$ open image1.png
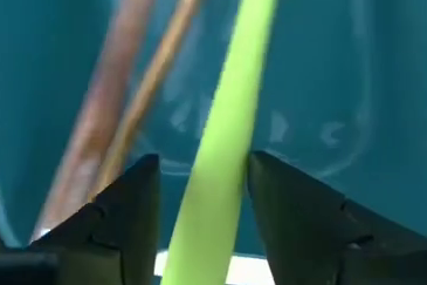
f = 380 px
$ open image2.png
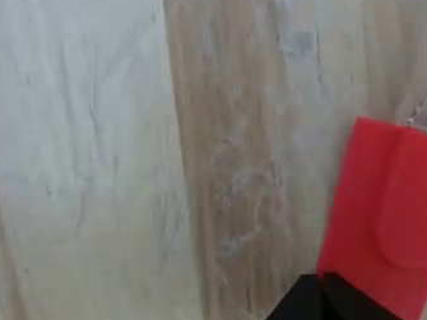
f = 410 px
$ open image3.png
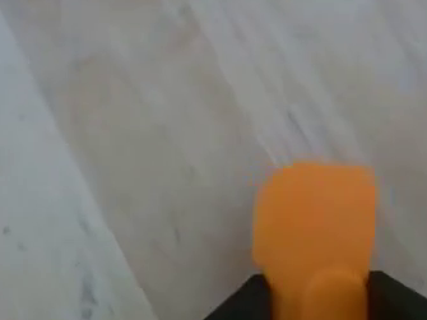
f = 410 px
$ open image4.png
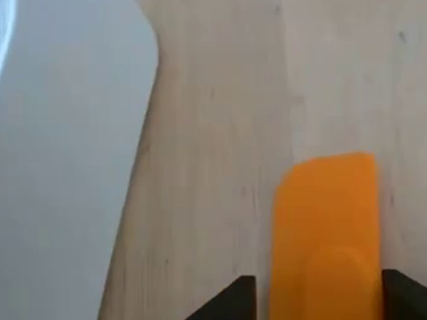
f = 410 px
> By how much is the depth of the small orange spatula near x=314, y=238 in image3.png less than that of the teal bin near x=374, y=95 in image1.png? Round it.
6 centimetres.
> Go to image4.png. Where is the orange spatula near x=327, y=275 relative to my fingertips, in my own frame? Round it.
Right: 0 centimetres, up: 1 centimetre, back: 1 centimetre.
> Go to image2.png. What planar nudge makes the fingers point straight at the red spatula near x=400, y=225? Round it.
Right: 2 centimetres, up: 2 centimetres.
